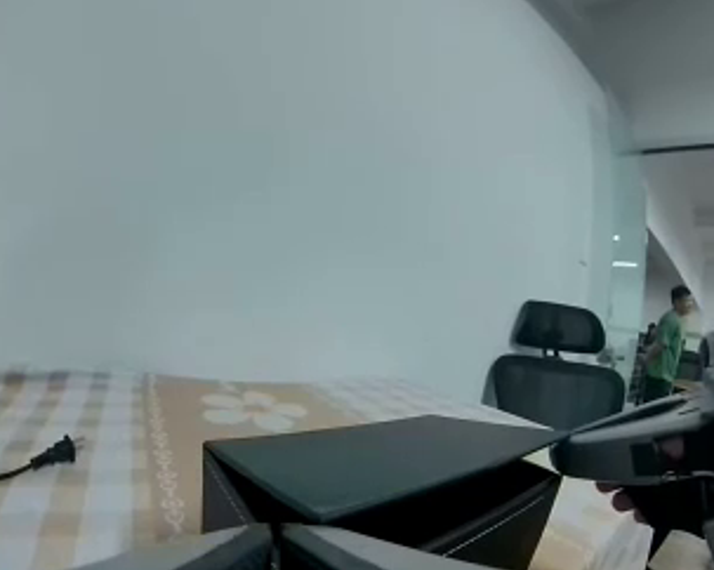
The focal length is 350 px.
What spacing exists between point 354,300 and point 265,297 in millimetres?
226

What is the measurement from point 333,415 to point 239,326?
0.887ft

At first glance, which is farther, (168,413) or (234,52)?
(234,52)

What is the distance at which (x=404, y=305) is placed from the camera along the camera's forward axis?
3.082ft

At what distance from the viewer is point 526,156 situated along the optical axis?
51.56 inches

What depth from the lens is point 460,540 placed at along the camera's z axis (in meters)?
0.140

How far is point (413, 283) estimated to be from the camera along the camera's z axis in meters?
0.956

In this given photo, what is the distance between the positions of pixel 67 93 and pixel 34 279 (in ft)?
1.145

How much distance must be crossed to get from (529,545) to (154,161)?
73.9cm

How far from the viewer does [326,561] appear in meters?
0.071

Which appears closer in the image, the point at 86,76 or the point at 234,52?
the point at 86,76

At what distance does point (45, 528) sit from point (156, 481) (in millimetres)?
114

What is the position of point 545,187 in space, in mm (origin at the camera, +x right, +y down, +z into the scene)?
(744, -394, 1394)

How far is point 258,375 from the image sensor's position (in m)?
0.700

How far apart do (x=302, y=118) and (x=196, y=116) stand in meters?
0.233

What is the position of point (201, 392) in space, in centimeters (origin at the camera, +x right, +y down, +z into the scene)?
(-26.9, 18.5, 55.8)

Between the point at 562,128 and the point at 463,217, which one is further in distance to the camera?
the point at 562,128

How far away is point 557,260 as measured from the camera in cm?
146.0

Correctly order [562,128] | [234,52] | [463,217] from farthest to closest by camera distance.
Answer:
1. [562,128]
2. [463,217]
3. [234,52]

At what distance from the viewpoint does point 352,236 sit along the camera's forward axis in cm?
83.9

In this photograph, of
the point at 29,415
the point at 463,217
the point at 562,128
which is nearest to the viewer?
the point at 29,415

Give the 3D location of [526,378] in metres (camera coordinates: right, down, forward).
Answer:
(0.602, 0.303, 1.204)

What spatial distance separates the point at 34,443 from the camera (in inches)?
10.07
